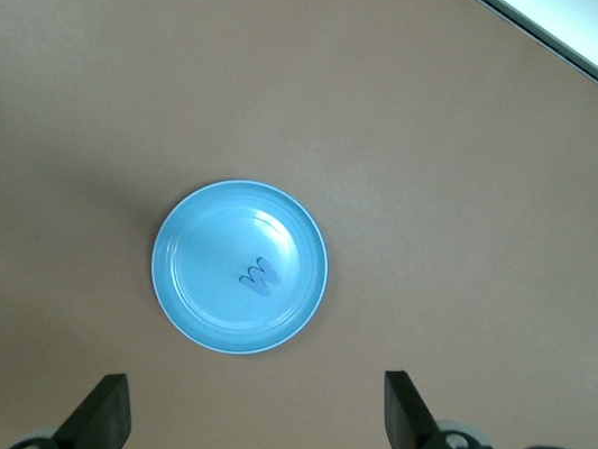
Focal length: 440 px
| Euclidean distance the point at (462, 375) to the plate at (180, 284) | 36.1 cm |
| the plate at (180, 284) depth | 49.9 cm |
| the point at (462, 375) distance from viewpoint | 53.9 cm |
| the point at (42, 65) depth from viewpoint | 48.2 cm |
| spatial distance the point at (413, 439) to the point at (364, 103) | 44.7 cm |
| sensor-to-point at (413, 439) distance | 11.6 cm |
